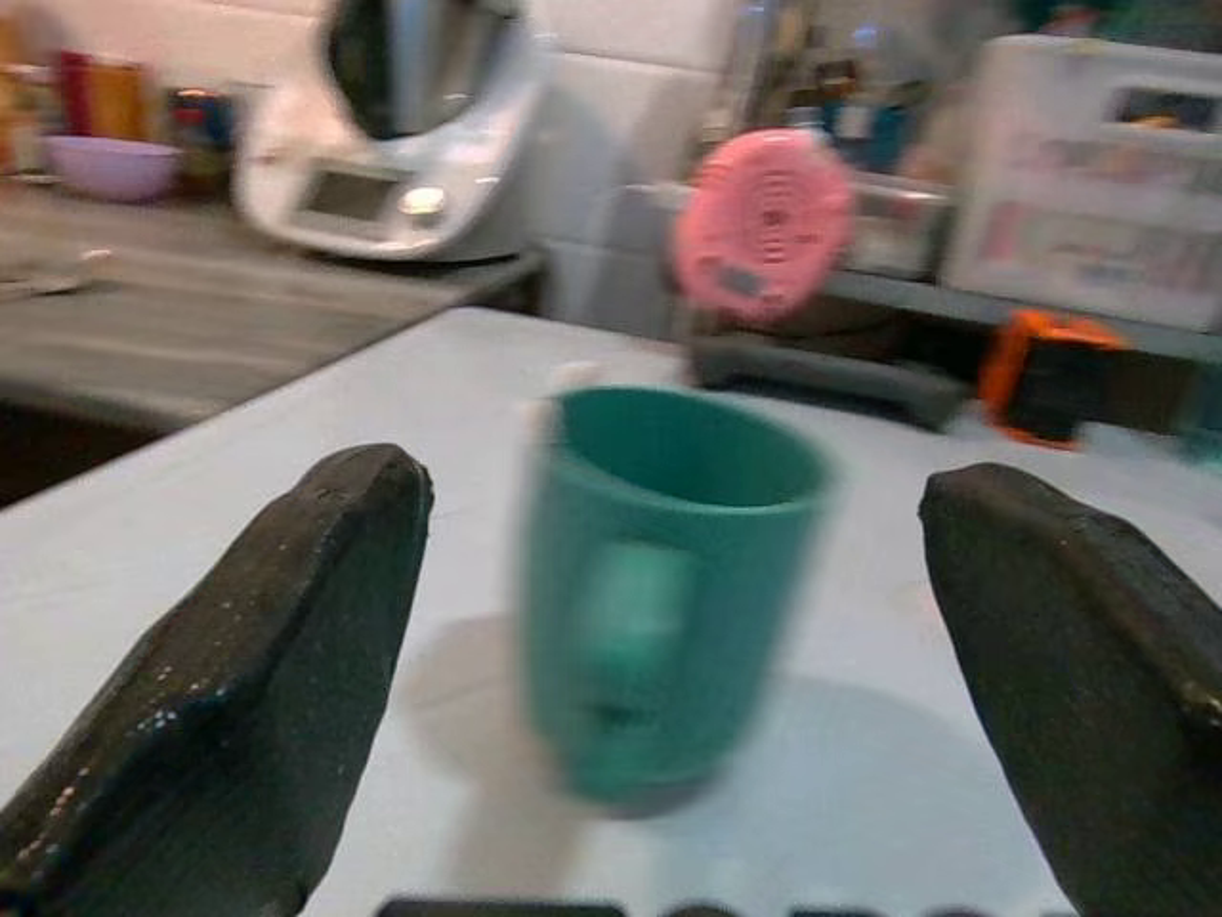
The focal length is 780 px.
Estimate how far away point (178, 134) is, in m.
0.998
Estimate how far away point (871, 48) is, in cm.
84.4
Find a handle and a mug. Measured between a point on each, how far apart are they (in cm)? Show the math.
Handle: pixel (642, 583), depth ≈ 16.2 cm
Mug: pixel (676, 505), depth ≈ 16.6 cm
Offset in the image plane ≈ 1.8 cm
Depth offset = 16.6 − 16.2 = 0.4 cm
Total distance = √(offset in the image plane² + depth offset²) = √(1.8² + 0.4²) = 1.8 cm
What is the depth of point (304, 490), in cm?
8.1
